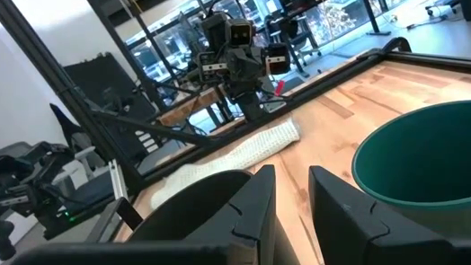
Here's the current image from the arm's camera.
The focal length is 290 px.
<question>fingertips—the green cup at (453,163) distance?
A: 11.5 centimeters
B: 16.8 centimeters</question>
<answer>A</answer>
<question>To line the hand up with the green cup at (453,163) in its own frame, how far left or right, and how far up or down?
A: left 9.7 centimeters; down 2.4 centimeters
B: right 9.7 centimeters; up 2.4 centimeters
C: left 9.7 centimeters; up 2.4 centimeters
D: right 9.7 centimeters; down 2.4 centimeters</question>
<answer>D</answer>
